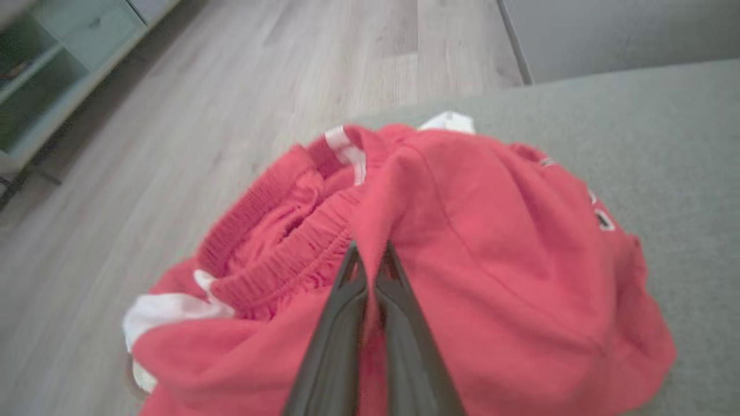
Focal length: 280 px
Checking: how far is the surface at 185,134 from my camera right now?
The depth is 1083 mm.

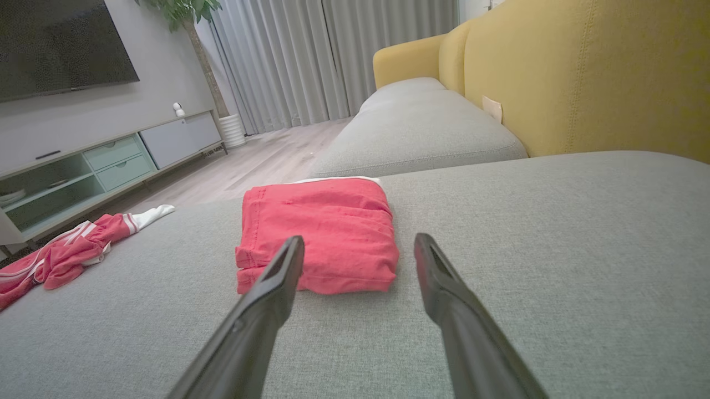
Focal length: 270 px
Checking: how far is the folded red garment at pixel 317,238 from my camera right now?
The depth is 241 mm.

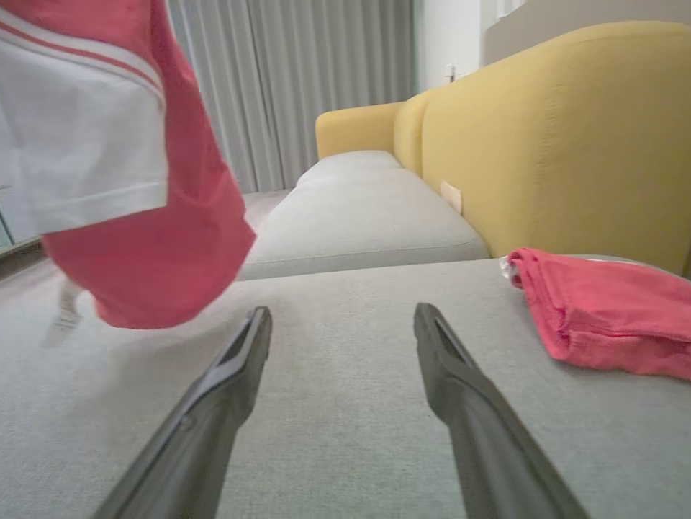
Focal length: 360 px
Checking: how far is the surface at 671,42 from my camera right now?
The depth is 523 mm.

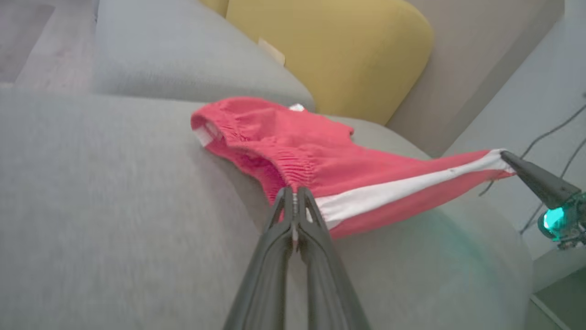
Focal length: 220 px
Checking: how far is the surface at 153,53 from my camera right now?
The depth is 465 mm.

